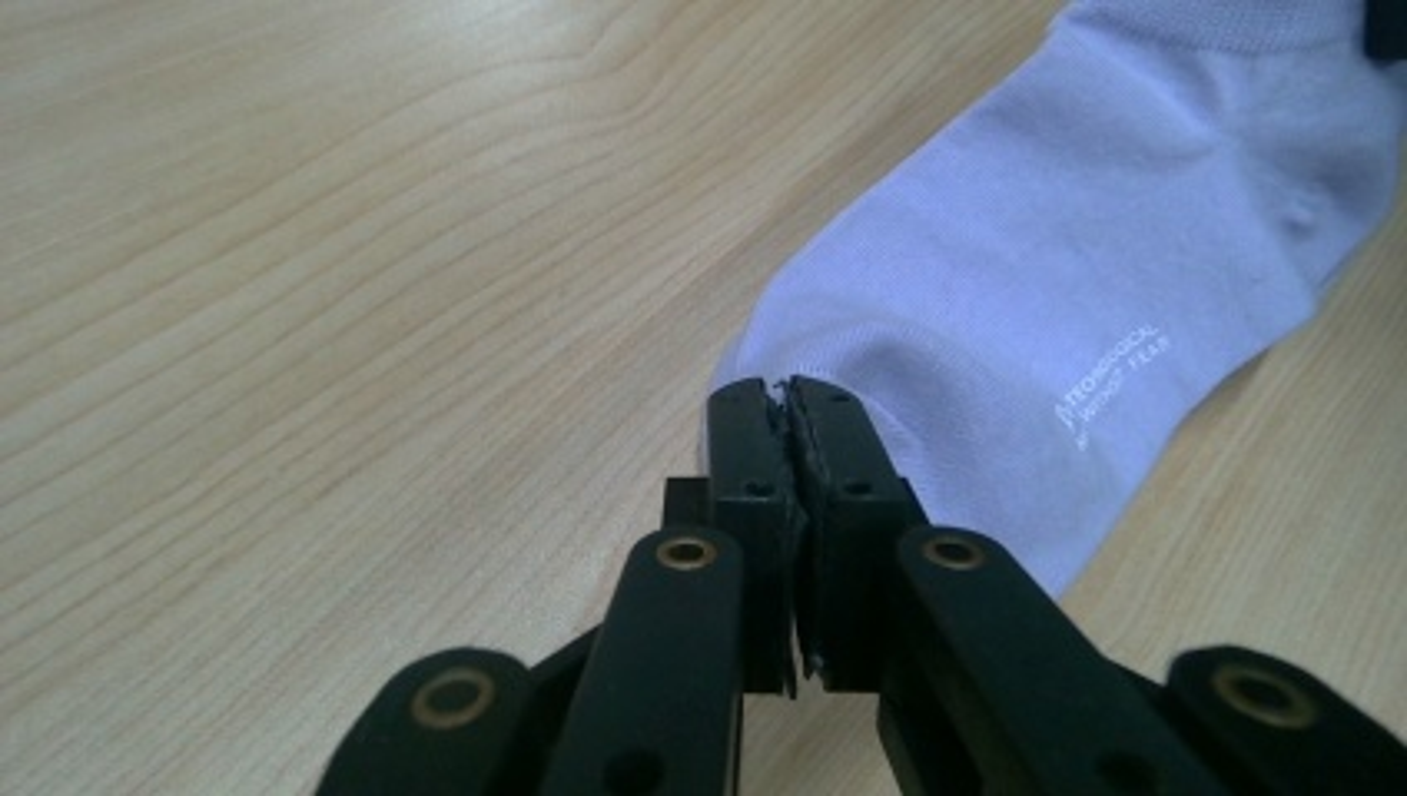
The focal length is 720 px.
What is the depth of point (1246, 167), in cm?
16.2
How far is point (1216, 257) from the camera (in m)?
0.161
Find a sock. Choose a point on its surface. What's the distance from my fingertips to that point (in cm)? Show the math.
Where the fingertips would meet: at (765, 446), depth ≈ 11.4 cm
Sock: at (1106, 240), depth ≈ 15.5 cm
Ahead = object depth - fingertip depth = 15.5 - 11.4 = 4.1 cm
Right of the fingertips ≈ 7.7 cm
Down from the fingertips ≈ -4.2 cm
Distance = √(ahead² + right² + down²) = √(4.1² + 7.7² + (-4.2)²) = 9.7 cm
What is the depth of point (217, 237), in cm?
16.6
